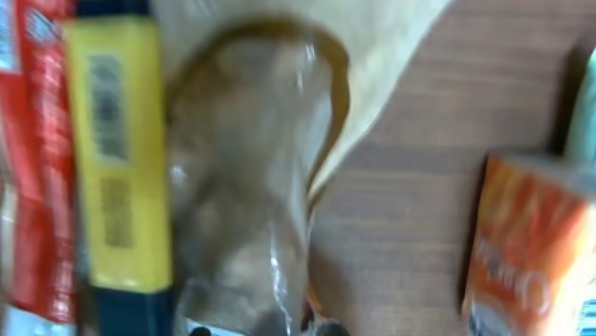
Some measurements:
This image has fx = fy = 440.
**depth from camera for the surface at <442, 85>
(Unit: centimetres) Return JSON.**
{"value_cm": 16.3}

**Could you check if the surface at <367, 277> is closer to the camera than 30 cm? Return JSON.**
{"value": true}

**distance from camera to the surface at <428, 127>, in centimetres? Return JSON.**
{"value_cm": 16.7}

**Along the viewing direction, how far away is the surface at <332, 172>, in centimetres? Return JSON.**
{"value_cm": 16.6}

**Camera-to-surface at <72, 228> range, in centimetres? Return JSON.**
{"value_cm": 13.1}

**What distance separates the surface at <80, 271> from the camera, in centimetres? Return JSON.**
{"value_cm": 13.4}

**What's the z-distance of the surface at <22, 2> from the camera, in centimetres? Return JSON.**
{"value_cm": 11.6}

